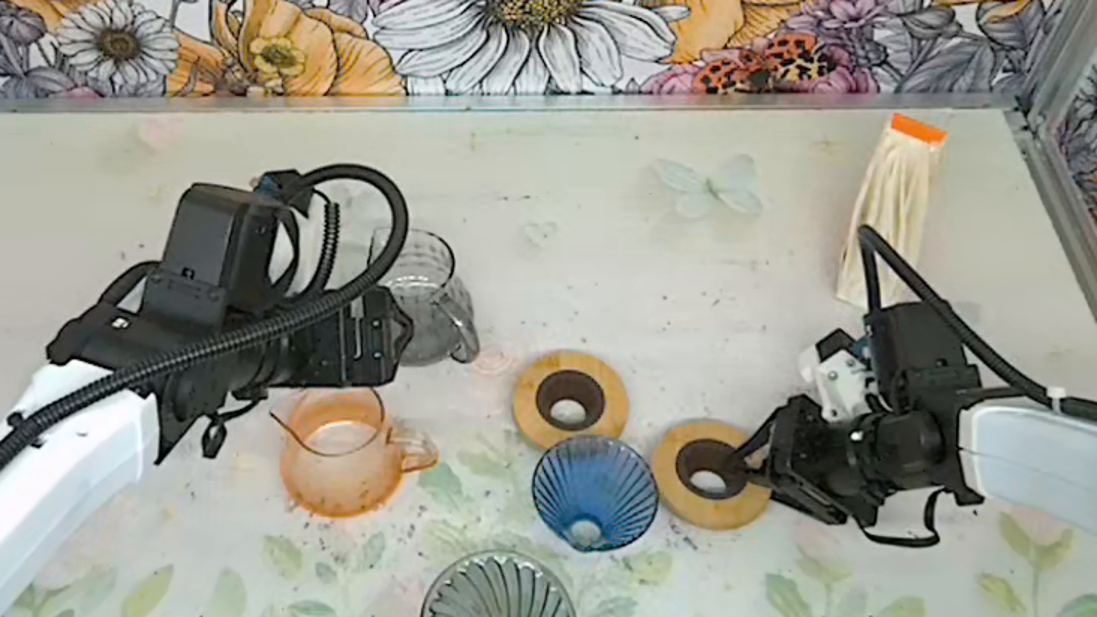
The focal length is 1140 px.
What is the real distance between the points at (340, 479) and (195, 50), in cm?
51.7
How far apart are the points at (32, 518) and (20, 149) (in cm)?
78.1
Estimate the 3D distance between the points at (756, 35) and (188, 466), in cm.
72.7
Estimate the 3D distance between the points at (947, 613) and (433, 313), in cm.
47.1
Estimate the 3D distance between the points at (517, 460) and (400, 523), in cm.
11.2
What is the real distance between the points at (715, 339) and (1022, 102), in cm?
50.6
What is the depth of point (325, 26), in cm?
120.4
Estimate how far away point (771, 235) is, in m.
1.134
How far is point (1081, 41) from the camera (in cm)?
119.3
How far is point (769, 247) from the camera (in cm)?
112.5
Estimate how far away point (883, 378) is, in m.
0.815
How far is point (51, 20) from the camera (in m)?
1.198
